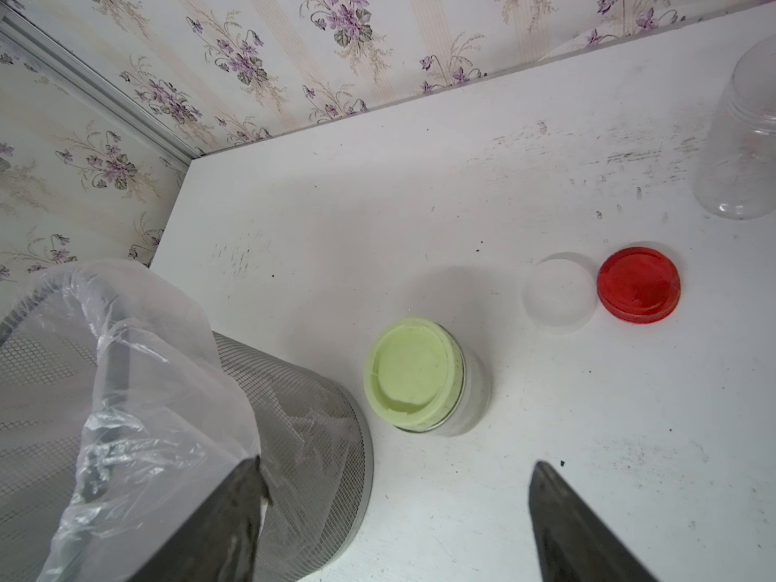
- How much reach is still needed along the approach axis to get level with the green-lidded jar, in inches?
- 5.9 inches.
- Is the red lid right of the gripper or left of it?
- Right.
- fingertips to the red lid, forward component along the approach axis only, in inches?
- 8.7 inches.
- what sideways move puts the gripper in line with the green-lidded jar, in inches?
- 1.0 inches right.
